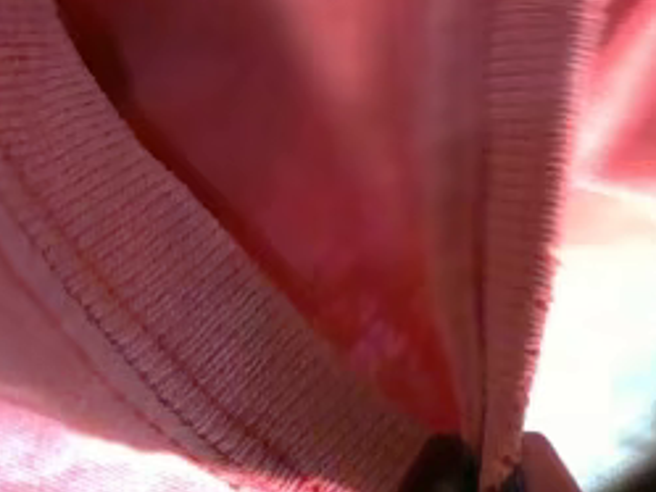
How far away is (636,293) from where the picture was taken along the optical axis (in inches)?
7.79

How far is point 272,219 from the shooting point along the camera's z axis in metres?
0.156

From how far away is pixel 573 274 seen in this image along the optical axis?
0.193 meters

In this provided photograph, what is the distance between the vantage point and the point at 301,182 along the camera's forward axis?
0.507 feet

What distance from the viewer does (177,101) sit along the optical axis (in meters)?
0.157

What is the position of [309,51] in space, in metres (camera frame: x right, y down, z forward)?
(-0.003, -0.034, 0.150)

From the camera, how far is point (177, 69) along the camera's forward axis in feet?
0.512

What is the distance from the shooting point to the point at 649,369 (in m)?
0.209

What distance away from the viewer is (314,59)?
150 mm

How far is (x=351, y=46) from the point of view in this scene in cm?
14.7

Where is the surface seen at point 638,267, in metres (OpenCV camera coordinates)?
(0.073, 0.005, 0.194)
